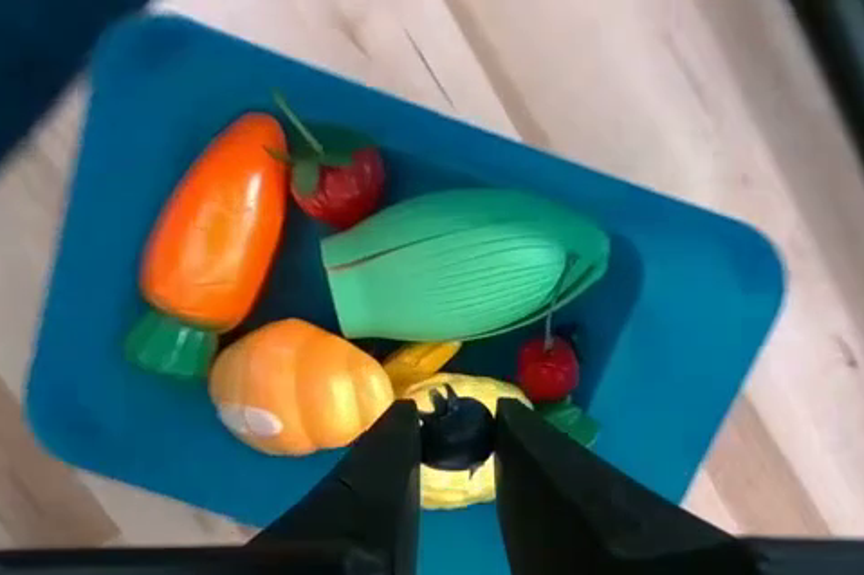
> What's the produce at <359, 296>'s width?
The estimated width of the produce at <359, 296> is 5 cm.
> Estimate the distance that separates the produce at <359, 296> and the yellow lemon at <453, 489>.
In the real scene, the produce at <359, 296> and the yellow lemon at <453, 489> are separated by 7 cm, point to point.
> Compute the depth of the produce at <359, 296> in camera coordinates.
From where the picture was taken, the produce at <359, 296> is about 18 cm away.
